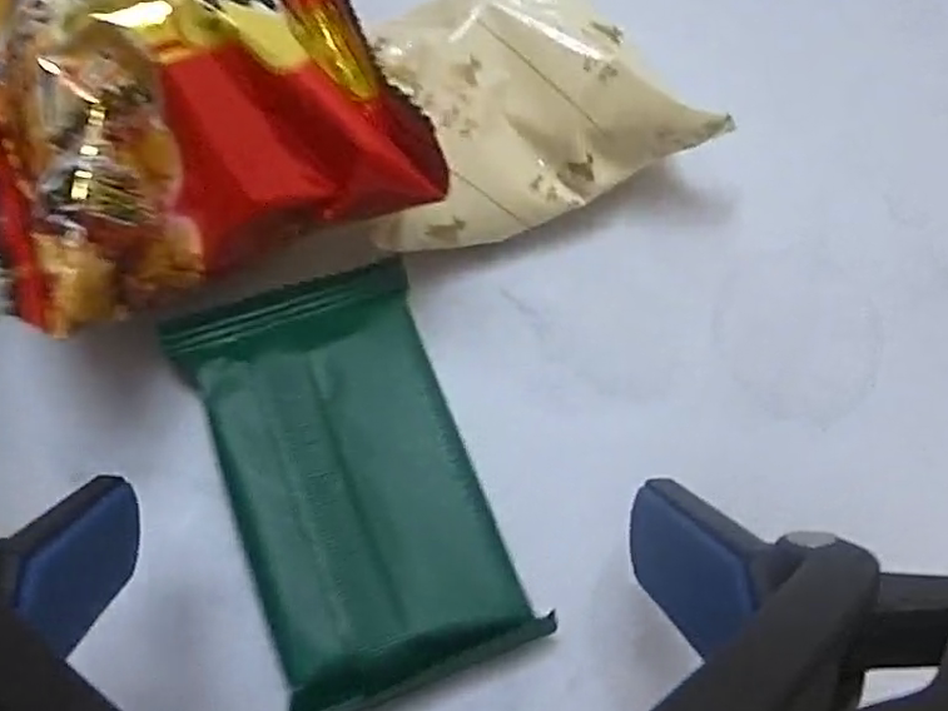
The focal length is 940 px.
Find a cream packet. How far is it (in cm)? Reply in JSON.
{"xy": [535, 99], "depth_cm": 19.6}
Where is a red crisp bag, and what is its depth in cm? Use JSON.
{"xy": [209, 124], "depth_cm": 17.2}
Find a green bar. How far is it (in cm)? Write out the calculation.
Location: (360, 487)
Edges: (236, 526), (465, 449)
Size in the image = √((465 - 236)² + (526 - 449)²) = 242 px
Real size ≈ 4.7 cm
Depth = focal length · real size / size in the image = 940 · 4.7 / 242 = 18.3 cm
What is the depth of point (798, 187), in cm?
21.9
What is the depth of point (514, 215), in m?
0.20
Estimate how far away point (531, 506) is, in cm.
18.4
